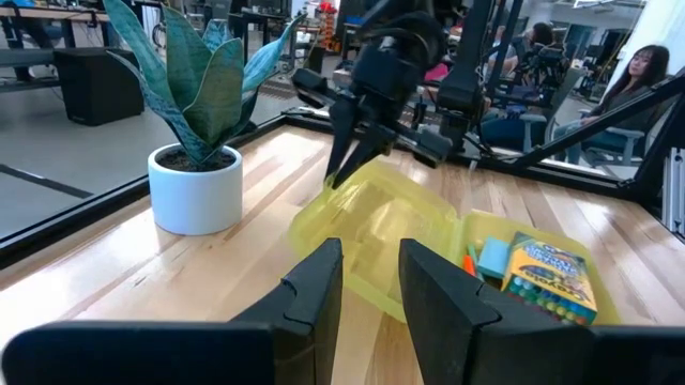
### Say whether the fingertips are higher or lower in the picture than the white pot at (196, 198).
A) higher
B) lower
B) lower

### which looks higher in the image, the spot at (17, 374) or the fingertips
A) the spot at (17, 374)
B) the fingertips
B) the fingertips

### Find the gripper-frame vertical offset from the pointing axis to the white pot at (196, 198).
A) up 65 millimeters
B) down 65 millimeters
B) down 65 millimeters

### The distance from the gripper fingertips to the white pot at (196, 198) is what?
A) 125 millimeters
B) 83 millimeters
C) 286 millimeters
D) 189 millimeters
C) 286 millimeters

